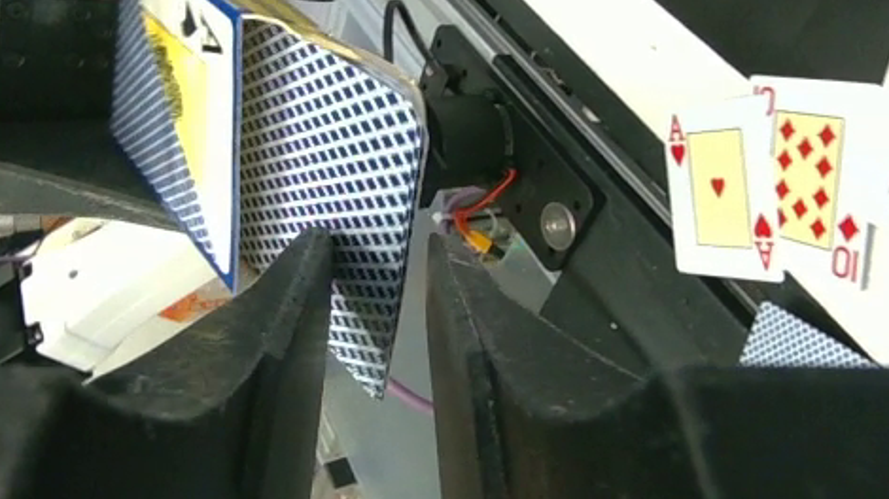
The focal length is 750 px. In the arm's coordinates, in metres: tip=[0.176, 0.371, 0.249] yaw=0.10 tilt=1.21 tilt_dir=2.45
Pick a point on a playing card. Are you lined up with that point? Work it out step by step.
Playing card: at (721, 182)
Spot straight below the gripper: (380, 245)
Gap right in the image ≈ -0.112 m (measured parallel to the ground, though from here the point appears right of the landing spot)
Gap up in the image ≈ -0.024 m (measured parallel to the ground, though from here the point appears above the landing spot)
Image right, in the arm's axes = (cos(yaw), sin(yaw)) = (cos(0.10), sin(0.10)) = (0.995, 0.100)
Image up, in the arm's axes = (-sin(yaw), cos(yaw)) = (-0.100, 0.995)
Move = gap right * image right + gap up * image up = -0.112 * (0.995, 0.100) + (-0.024) * (-0.100, 0.995) = (-0.109, -0.035) m
Goal = tip + move = (0.176, 0.371) + (-0.109, -0.035) = (0.067, 0.336) m
Distance to move = sqrt((-0.109)^2 + (-0.035)^2) = 0.114 m
Lined up (within 0.02 m)? 0.114 >= 0.02, so no
